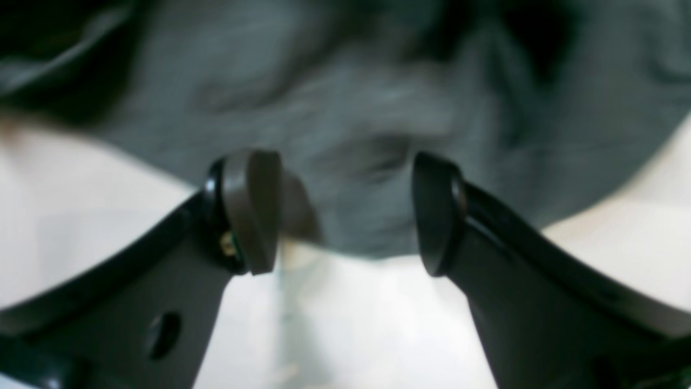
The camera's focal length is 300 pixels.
How far does the camera sit from point (545, 201) (mm)?
About 127mm
How far away from the viewer does point (516, 151) sit (mm)?
About 126mm
If I'm looking through this camera, how far away is point (190, 159) (mm)?
About 123mm
How far away from the viewer does point (440, 336) sit (mm)?
About 149mm
Answer this for the image: point (166, 226) closer to the camera than point (391, 350)? Answer yes or no.
Yes
how far is it point (391, 350) to point (190, 159)
Answer in mm.
About 130mm
What's the z-distance of point (56, 219) from the camera (mm)?
About 133mm
